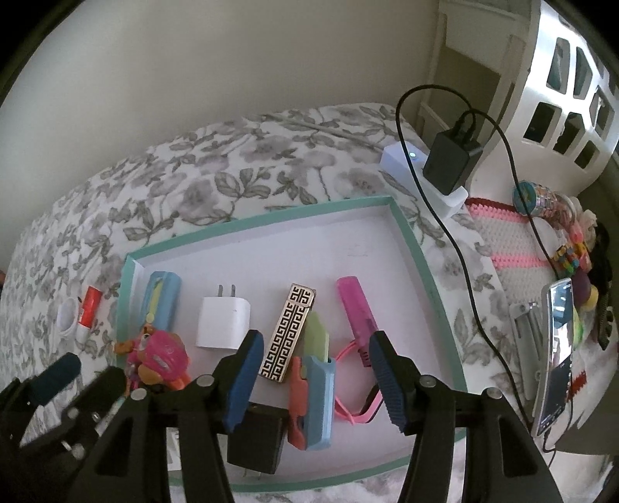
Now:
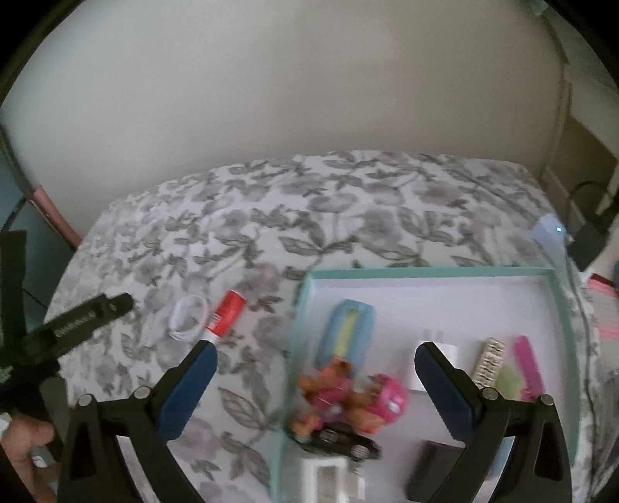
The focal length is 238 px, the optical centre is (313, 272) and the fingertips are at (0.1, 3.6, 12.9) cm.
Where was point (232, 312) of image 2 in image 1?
[91, 304]
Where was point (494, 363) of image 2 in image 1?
[298, 312]
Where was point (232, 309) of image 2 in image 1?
[91, 302]
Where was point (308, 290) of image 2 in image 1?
[131, 271]
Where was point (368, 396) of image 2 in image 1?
[142, 352]
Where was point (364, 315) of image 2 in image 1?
[167, 283]
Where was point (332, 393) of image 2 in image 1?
[131, 354]
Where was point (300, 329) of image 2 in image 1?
[123, 306]
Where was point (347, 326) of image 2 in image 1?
[155, 296]
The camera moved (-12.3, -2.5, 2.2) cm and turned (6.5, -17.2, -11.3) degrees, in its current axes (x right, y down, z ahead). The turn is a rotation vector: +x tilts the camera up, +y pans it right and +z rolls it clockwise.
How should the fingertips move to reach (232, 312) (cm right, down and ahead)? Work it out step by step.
Match in image 1: (91, 304)
Lens distortion: too large to triangulate
Depth ≈ 23.9 cm
Right of the camera ≈ -8.6 cm
Down from the camera ≈ 4.2 cm
From the fingertips = (right, down, depth) − fingertips = (-8.6, 4.2, 23.9) − (0.1, 3.6, 12.9) = (-8.7, 0.6, 11.0) cm
Would the fingertips close on that exact spot? no
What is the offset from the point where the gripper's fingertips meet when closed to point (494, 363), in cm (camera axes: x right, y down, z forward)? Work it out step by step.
Match in image 1: (298, 312)
Lens distortion: too large to triangulate
Depth ≈ 15.1 cm
Right of the camera ≈ 15.7 cm
Down from the camera ≈ 7.9 cm
From the fingertips = (right, down, depth) − fingertips = (15.7, 7.9, 15.1) − (0.1, 3.6, 12.9) = (15.6, 4.3, 2.2) cm
Would the fingertips close on that exact spot? no
